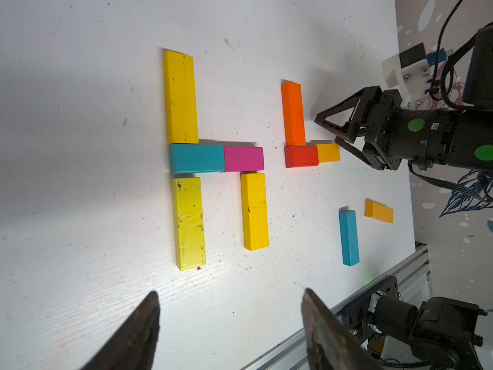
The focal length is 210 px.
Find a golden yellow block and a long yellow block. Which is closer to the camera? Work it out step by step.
Golden yellow block: at (251, 180), depth ~ 25.8 cm
Long yellow block: at (189, 235), depth ~ 21.4 cm
Compare the depths: 21.4 < 25.8
Closer: long yellow block
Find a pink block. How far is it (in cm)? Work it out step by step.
Location: (243, 158)
Opposite edges: (244, 147), (244, 171)
Size in pixels = 171 - 147 = 24 px
Actual size ~ 2.8 cm
Distance = focal length * actual size / size in pixels = 210 * 2.8 / 24 = 24.5 cm
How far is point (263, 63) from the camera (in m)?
0.296
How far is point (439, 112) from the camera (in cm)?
22.5
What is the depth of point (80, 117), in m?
0.182
